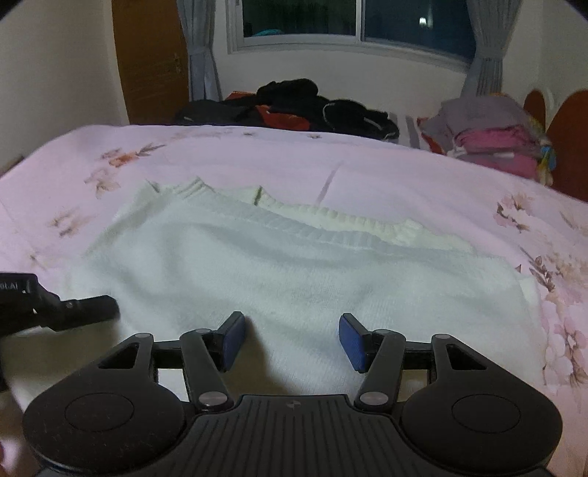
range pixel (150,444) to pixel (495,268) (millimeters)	264
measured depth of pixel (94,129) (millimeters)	562
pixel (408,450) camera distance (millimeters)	39
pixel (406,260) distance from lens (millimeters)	207
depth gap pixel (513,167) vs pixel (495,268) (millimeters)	631
